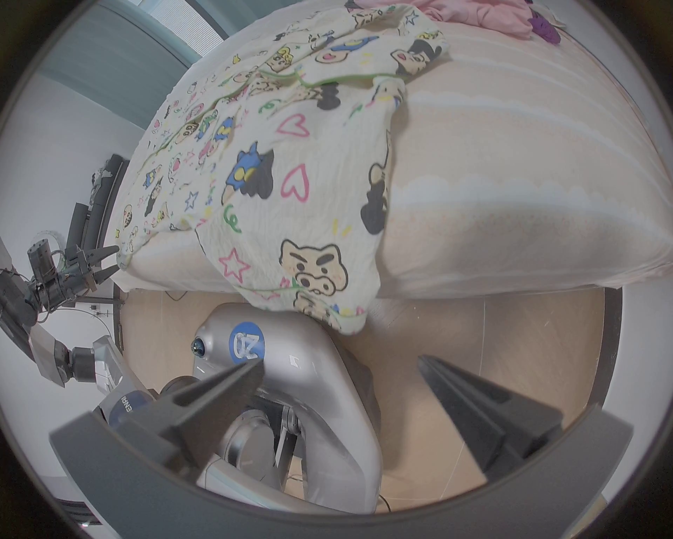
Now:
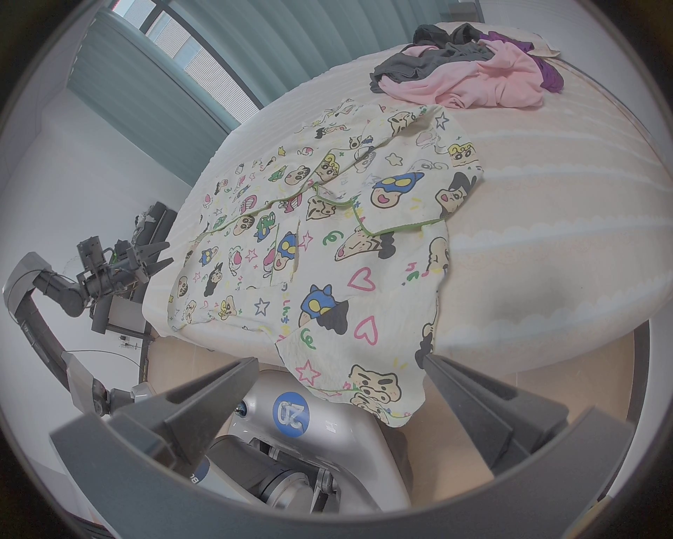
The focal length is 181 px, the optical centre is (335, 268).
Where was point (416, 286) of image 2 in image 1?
[359, 119]
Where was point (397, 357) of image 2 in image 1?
[337, 217]
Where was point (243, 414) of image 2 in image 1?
[201, 353]
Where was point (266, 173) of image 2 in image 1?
[217, 81]
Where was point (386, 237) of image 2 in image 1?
[329, 88]
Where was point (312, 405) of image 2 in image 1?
[267, 334]
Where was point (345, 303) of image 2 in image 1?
[270, 154]
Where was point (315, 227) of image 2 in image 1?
[253, 101]
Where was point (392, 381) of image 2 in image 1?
[334, 257]
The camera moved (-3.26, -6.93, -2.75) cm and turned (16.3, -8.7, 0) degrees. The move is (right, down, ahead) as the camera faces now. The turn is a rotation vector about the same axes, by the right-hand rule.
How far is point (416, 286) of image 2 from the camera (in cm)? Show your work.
Match in image 1: (359, 119)
Lens distortion: too large to triangulate
Depth by eye: about 12.8 cm
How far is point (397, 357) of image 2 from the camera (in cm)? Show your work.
Match in image 1: (337, 217)
Lens distortion: too large to triangulate
Depth by eye: about 12.9 cm
